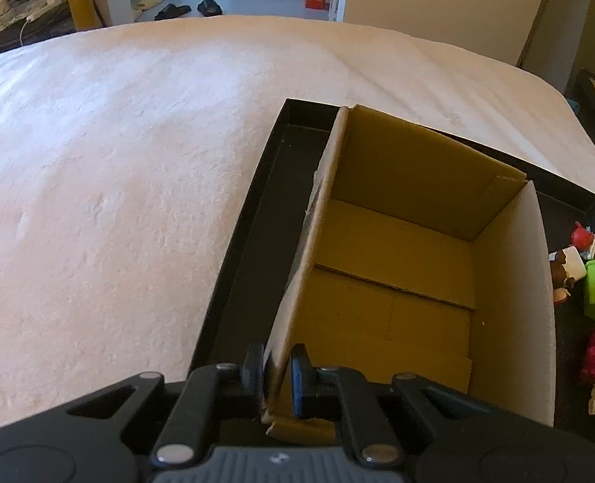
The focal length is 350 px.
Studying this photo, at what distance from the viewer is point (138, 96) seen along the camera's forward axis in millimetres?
414

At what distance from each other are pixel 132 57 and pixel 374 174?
49.3 centimetres

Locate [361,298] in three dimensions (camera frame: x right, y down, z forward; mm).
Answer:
(45, 40, 240)

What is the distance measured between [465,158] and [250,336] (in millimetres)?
193

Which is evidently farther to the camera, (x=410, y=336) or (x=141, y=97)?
(x=141, y=97)

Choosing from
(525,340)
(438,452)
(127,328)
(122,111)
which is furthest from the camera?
(122,111)

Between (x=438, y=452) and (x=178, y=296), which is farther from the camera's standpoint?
(x=178, y=296)

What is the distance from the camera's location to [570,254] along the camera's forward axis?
0.917 feet

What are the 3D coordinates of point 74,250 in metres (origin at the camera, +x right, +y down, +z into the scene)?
(-0.199, 0.005, 0.268)

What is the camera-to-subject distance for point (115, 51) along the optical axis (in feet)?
1.675

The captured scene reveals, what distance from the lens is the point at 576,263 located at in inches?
10.84

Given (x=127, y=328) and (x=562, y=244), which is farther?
(x=562, y=244)

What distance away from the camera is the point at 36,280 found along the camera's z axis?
0.249 meters

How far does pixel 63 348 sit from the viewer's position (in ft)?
0.718

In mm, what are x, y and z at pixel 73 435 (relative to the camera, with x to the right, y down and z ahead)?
(-46, 39, 53)

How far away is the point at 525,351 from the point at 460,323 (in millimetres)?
71

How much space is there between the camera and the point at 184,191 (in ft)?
1.015

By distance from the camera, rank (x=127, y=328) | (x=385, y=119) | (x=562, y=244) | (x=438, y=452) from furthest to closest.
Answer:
(x=562, y=244)
(x=127, y=328)
(x=385, y=119)
(x=438, y=452)

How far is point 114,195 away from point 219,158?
0.360ft

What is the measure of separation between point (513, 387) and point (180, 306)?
9.22 inches

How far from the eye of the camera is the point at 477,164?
217 millimetres

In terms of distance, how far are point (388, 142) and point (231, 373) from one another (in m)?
0.183

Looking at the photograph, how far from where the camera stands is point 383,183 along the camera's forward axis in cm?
25.3
